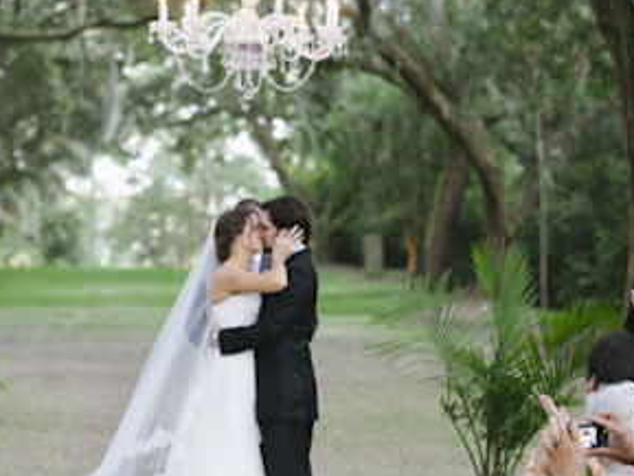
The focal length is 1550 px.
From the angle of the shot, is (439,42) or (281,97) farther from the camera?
(281,97)

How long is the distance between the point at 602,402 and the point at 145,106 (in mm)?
46387

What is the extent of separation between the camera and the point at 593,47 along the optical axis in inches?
1053

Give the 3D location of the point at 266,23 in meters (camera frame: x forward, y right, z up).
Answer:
(15.43, -0.50, 2.14)

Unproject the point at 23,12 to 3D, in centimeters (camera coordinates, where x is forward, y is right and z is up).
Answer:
(3932, -750, 576)

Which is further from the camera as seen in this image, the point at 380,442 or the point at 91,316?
the point at 91,316

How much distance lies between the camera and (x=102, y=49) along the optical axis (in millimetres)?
44279

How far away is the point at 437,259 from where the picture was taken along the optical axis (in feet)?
115

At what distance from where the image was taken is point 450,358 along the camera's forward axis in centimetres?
839

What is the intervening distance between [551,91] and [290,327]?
22.4 metres

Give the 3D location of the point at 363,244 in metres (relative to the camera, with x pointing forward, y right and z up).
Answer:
(54.79, 1.62, -0.23)

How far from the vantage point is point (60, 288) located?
4358 cm

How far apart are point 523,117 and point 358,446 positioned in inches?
809

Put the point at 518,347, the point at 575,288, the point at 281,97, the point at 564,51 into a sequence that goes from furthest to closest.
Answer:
the point at 281,97
the point at 575,288
the point at 564,51
the point at 518,347

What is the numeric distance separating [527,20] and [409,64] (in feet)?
7.71

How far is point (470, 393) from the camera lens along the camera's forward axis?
8.68 metres

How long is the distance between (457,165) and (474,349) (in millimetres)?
26368

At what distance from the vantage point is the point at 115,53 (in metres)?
39.3

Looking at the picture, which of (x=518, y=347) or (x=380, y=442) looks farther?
(x=380, y=442)

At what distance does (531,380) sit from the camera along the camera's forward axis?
8.17m

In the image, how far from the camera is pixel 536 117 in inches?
1230

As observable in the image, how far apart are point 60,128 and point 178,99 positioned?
4201 millimetres

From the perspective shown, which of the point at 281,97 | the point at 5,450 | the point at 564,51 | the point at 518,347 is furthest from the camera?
the point at 281,97
